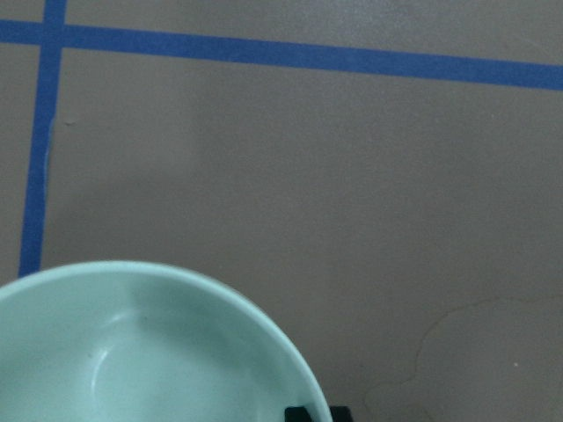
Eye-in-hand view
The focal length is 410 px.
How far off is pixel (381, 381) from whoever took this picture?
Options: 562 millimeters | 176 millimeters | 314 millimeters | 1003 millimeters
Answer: 176 millimeters
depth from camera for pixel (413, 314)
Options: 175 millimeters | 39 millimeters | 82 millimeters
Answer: 175 millimeters
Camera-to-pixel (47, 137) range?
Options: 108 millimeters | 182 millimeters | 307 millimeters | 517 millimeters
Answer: 182 millimeters
